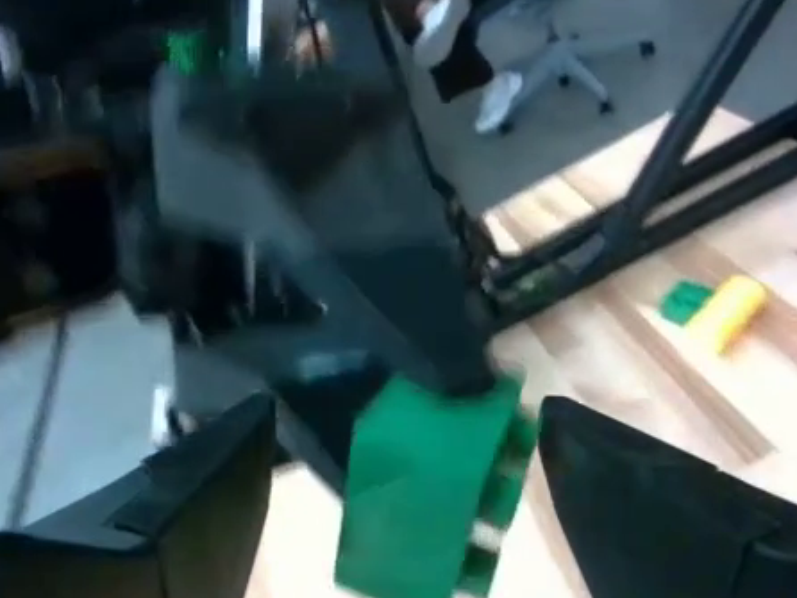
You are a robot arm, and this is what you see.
<question>Along the approach vector, what's the offset from the TCP to the yellow cylinder block at pixel x=721, y=320? Reply in plain English.</question>
<answer>About 324 mm.</answer>
<question>What's the straight-line gap from fingertip to the green block at pixel x=440, y=450? Reply in plain English.</question>
<answer>24 mm, roughly.</answer>
<question>left/right distance from the fingertips to the yellow cylinder block at pixel x=721, y=320
Reply in plain English.</question>
<answer>I'd say 274 mm to the right.</answer>
